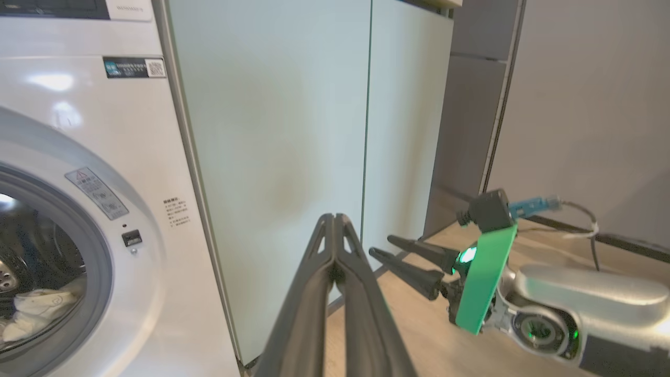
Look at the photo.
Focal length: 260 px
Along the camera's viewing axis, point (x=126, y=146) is 0.302 m out.
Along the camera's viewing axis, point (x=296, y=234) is 0.527 m out.
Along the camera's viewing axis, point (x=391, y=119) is 0.650 m out.
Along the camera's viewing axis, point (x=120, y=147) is 0.297 m out.
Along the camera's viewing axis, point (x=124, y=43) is 0.278 m out.
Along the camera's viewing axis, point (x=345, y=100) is 0.523 m out.
